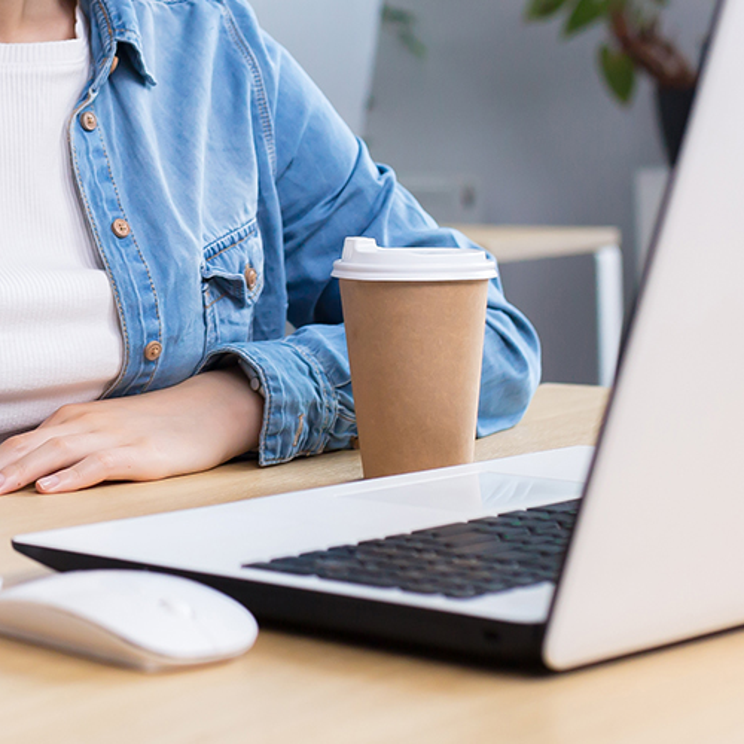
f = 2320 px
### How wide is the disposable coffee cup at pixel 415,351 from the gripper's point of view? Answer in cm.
6.6 centimeters or so.

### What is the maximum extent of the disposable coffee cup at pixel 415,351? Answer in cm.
It's 11.3 centimeters long.

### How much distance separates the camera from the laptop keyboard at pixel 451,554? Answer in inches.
Close to 35.9 inches.

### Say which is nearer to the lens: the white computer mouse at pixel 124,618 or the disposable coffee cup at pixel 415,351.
The white computer mouse is the nearer one.

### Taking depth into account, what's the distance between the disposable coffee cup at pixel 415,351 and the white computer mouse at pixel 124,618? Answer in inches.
About 15.7 inches apart.

